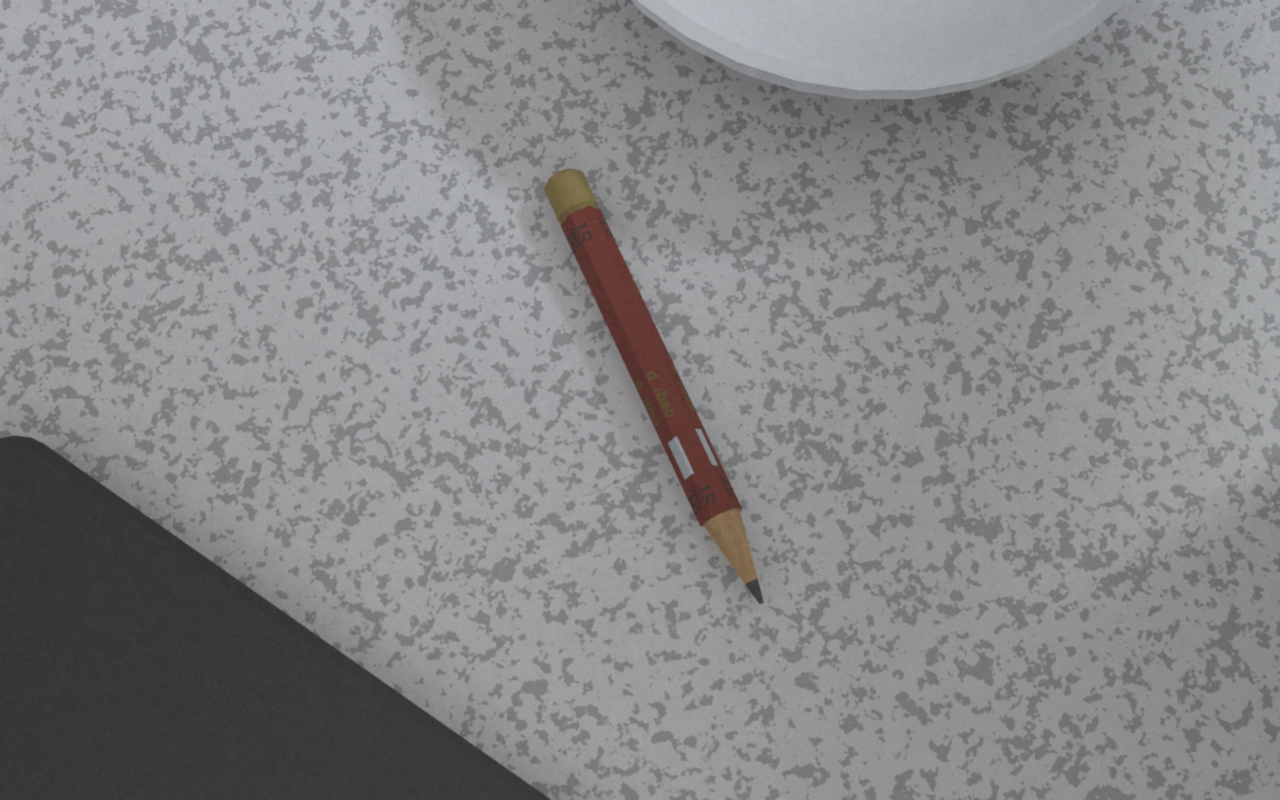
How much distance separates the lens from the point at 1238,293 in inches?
11.64

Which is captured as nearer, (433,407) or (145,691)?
(145,691)

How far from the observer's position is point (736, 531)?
277 mm

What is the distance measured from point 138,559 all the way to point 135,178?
0.076 m

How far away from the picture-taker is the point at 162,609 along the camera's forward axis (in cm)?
26.8

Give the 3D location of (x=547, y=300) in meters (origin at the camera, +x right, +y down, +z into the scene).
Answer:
(-0.017, -0.018, 0.296)

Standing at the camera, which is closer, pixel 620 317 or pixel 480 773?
pixel 480 773

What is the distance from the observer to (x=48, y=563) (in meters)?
0.270

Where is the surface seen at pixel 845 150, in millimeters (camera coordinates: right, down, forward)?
(38, -46, 304)

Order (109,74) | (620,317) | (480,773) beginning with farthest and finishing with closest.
(109,74)
(620,317)
(480,773)

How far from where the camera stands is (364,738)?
0.261 m

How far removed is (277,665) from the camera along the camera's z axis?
0.265 metres

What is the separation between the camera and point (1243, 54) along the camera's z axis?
31.0 centimetres

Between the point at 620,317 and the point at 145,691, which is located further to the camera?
the point at 620,317

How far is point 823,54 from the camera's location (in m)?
0.300

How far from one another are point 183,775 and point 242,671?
18 millimetres

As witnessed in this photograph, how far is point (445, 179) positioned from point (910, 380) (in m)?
0.093

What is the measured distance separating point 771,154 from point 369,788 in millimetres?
134

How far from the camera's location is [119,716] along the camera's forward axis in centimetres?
26.3

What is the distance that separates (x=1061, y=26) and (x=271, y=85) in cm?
14.5

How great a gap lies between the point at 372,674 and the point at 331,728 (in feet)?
0.035

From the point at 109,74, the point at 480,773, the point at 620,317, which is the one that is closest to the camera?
the point at 480,773

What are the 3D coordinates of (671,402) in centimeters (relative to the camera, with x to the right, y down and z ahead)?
(0.5, 0.0, 28.2)
